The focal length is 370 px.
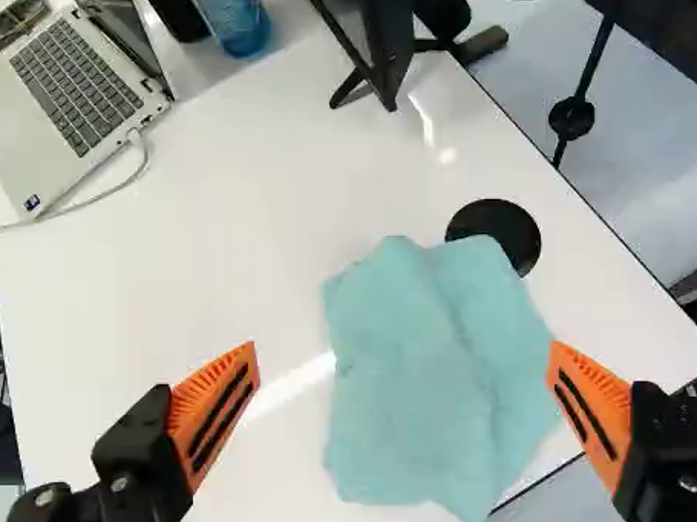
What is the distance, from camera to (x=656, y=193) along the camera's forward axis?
101.8 cm

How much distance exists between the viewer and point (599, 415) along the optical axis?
4.68 inches

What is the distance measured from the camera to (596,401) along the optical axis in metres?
0.12

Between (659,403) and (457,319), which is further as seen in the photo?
(457,319)

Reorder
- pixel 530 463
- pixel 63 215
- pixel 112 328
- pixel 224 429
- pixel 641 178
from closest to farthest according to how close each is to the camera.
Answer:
pixel 224 429 → pixel 530 463 → pixel 112 328 → pixel 63 215 → pixel 641 178

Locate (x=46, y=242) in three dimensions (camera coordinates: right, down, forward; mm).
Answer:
(-348, -21, 471)

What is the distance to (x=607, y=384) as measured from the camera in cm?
12.4

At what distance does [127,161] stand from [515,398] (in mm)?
508

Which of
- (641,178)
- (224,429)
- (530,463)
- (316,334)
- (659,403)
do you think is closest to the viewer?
(659,403)

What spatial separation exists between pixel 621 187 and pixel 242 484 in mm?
1271

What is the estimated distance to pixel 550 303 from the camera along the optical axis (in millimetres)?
298

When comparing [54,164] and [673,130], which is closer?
[54,164]

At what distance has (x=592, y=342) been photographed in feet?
0.91

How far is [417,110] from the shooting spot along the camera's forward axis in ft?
1.34

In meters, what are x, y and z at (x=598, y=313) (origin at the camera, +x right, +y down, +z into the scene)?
(0.212, 0.044, 0.285)

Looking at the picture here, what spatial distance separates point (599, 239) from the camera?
12.09 inches

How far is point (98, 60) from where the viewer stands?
561mm

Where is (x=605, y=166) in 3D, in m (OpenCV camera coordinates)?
(0.830, -0.308, 1.087)

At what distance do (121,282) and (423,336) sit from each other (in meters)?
0.33

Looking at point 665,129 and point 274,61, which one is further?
point 665,129

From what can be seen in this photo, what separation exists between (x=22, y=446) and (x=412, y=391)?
15.19 inches

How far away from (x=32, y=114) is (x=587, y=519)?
4.410ft

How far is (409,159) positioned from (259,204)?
0.555 ft
